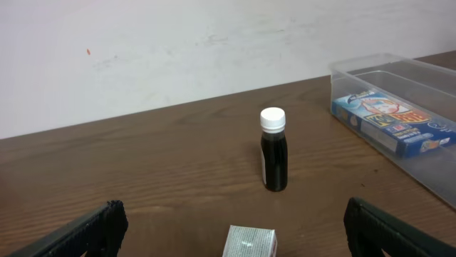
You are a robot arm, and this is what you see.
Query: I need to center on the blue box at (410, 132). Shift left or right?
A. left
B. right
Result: B. right
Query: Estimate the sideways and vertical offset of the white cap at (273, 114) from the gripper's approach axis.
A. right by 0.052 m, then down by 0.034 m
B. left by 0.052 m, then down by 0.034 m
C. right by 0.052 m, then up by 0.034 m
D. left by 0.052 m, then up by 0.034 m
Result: A. right by 0.052 m, then down by 0.034 m
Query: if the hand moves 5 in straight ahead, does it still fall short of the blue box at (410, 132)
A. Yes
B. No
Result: A. Yes
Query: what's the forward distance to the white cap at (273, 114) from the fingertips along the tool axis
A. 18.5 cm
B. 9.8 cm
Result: A. 18.5 cm
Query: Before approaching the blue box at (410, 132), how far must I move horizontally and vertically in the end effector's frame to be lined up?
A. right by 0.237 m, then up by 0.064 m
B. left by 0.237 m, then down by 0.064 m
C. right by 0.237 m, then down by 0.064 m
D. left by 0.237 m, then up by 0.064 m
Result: C. right by 0.237 m, then down by 0.064 m
